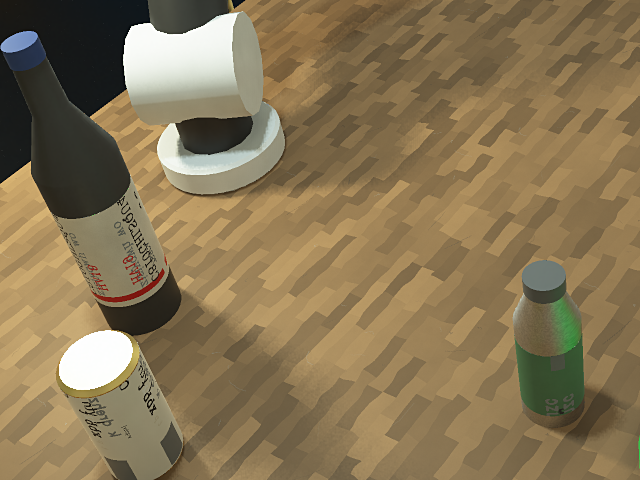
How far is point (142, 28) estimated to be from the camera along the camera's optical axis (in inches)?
39.86

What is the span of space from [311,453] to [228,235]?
0.971 ft

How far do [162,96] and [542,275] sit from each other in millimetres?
479

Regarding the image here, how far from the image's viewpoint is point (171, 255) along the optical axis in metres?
1.002

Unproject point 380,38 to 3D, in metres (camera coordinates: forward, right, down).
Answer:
(1.228, 0.076, -0.253)

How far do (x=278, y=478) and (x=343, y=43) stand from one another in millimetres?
640

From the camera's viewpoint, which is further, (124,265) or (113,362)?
(124,265)

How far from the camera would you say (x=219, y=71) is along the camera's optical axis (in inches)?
38.32

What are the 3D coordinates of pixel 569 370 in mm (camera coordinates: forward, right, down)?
(715, 182, 95)

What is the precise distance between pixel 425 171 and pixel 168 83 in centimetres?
27.9

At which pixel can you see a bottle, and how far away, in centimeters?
[549, 347], 69.4 centimeters

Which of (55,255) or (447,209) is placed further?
(55,255)

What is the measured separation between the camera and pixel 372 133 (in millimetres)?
1085

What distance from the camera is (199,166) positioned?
1046mm

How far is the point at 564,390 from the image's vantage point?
0.727 metres

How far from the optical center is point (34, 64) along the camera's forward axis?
2.481ft

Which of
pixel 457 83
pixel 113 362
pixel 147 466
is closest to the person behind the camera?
pixel 113 362

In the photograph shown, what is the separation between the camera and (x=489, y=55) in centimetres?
115.1
